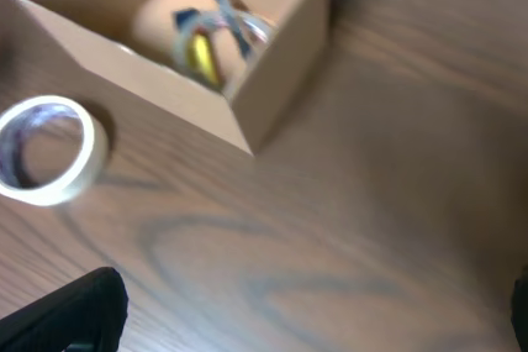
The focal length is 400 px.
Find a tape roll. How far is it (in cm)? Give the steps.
Pixel: (42, 109)
Endpoints: (27, 202), (61, 97)
Apparent span = √((61 − 27)² + (202 − 97)²) = 110 px
True span ≈ 9.1 cm
Depth = focal length × true span / apparent span = 400 × 9.1 / 110 = 33.1 cm
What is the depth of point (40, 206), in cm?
33.3
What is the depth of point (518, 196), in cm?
32.3
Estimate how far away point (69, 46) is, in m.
0.335
